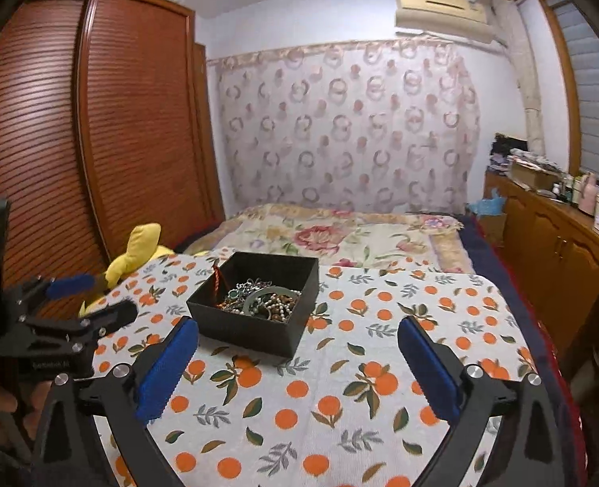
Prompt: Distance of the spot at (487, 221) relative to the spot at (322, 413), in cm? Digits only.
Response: 178.2

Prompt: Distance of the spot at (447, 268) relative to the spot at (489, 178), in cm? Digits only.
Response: 145.7

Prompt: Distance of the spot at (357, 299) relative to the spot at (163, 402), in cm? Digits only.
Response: 29.6

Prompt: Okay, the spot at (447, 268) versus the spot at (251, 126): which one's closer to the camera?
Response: spot at (447, 268)

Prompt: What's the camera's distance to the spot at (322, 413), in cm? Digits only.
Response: 18.4

